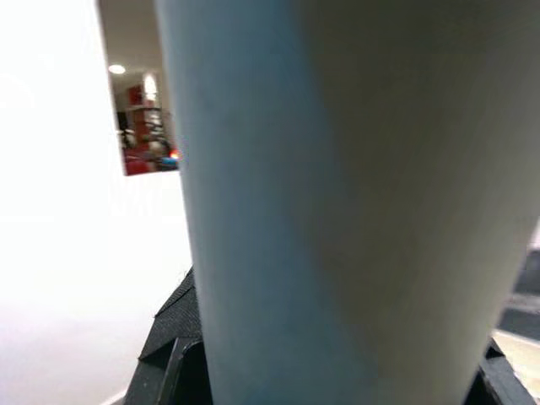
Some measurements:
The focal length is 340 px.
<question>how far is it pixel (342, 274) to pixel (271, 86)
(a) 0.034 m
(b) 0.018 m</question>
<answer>a</answer>
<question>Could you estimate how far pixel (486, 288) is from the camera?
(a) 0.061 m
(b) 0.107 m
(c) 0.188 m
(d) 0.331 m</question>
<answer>a</answer>
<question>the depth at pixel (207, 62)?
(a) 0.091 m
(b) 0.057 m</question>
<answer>b</answer>
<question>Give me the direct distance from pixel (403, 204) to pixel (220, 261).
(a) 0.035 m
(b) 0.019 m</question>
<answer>a</answer>
